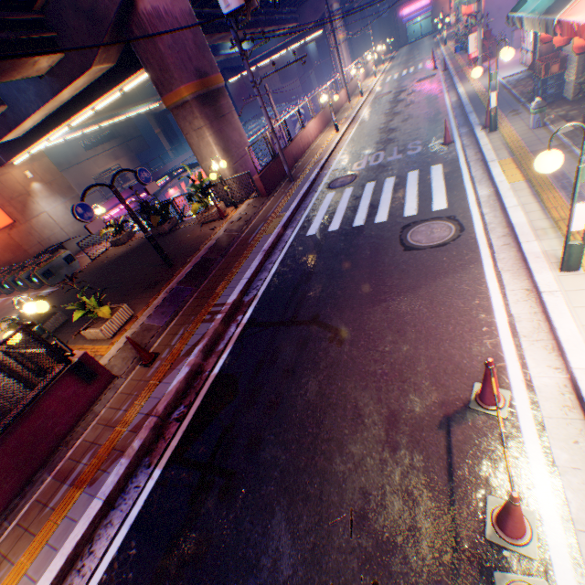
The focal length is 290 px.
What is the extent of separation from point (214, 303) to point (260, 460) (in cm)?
458

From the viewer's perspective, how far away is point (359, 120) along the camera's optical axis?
65.9ft

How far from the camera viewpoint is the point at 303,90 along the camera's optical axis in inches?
1869

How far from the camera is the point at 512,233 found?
5914mm

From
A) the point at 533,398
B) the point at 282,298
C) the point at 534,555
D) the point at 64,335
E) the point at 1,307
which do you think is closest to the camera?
the point at 534,555

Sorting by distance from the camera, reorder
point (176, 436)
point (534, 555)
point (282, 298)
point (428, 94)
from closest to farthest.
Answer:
point (534, 555)
point (176, 436)
point (282, 298)
point (428, 94)

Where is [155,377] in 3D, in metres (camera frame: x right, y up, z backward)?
(-3.00, -1.88, -6.42)

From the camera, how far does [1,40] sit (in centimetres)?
980

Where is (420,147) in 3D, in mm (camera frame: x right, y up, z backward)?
(5095, 5789, -11688)

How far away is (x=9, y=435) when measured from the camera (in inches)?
206

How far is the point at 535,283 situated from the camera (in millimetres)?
4660

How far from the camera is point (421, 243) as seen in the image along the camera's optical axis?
6.86 meters

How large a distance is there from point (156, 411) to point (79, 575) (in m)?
2.29

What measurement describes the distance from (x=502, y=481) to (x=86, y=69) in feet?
57.8

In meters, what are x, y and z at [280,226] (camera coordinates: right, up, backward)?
(-0.44, 2.35, -10.39)

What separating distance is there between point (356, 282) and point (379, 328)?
61.7 inches

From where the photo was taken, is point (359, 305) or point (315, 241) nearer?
point (359, 305)

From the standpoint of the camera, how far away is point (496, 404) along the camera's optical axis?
3.01 m

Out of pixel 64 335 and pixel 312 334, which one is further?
pixel 64 335

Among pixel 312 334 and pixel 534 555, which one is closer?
pixel 534 555

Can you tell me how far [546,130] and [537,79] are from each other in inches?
101

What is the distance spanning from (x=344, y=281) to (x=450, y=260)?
7.36 feet

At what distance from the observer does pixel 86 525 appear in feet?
14.3
